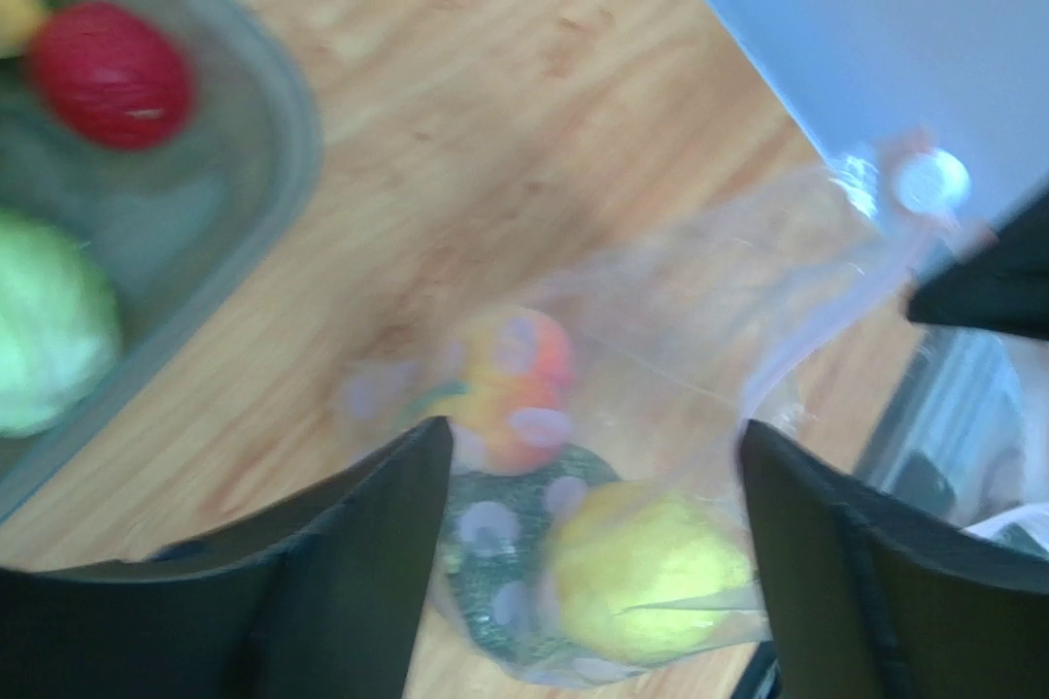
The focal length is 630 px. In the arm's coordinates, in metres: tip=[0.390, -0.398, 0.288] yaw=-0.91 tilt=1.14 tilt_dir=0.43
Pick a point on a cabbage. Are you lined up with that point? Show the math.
Cabbage: pixel (26, 321)
Where the gripper would land, going straight down: (399, 468)
Gap right in the picture ≈ -0.164 m
Gap up in the picture ≈ 0.049 m
Picture right, in the arm's axes = (cos(yaw), sin(yaw)) = (cos(-0.91), sin(-0.91)) = (0.614, -0.790)
Picture up, in the arm's axes = (-sin(yaw), cos(yaw)) = (0.790, 0.614)
Move = gap right × picture right + gap up × picture up = -0.164 × (0.614, -0.790) + 0.049 × (0.790, 0.614) = (-0.062, 0.160) m
Target = tip + move = (0.390, -0.398) + (-0.062, 0.160) = (0.328, -0.238) m
Length of the move = √((-0.062)² + 0.160²) = 0.172 m
Lined up (within 0.02 m)? 0.172 ≥ 0.02, so no
